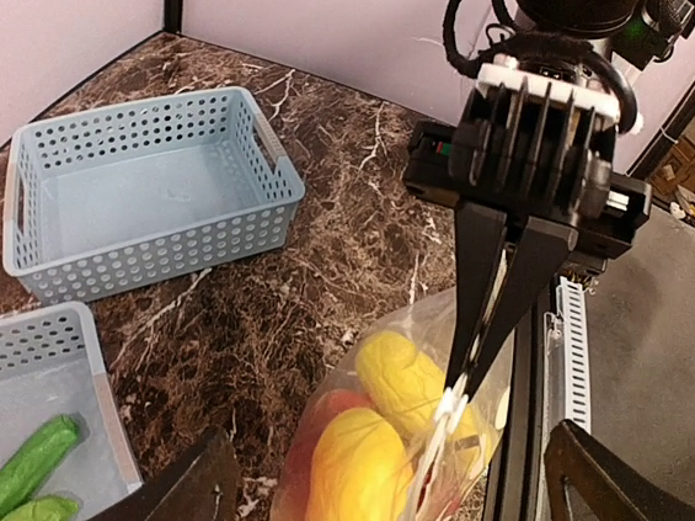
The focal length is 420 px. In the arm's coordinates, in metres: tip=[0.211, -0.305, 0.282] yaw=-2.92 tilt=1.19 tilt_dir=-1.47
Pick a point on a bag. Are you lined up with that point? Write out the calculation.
Bag: pixel (364, 431)
Where the gripper would land if it went straight down: (327, 495)
Offset right in the picture ≈ 0.017 m
Offset up in the picture ≈ 0.034 m
Picture right, in the arm's axes = (cos(yaw), sin(yaw)) = (cos(-2.92), sin(-2.92)) = (-0.976, -0.220)
Picture up, in the arm's axes = (-sin(yaw), cos(yaw)) = (0.220, -0.976)
Move = offset right * picture right + offset up * picture up = 0.017 * (-0.976, -0.220) + 0.034 * (0.220, -0.976) = (-0.009, -0.037) m
New position = tip + move = (0.211, -0.305) + (-0.009, -0.037) = (0.202, -0.342) m
Distance to move = sqrt((-0.009)^2 + (-0.037)^2) = 0.038 m
Lined up (within 0.02 m)? 0.038 >= 0.02, so no
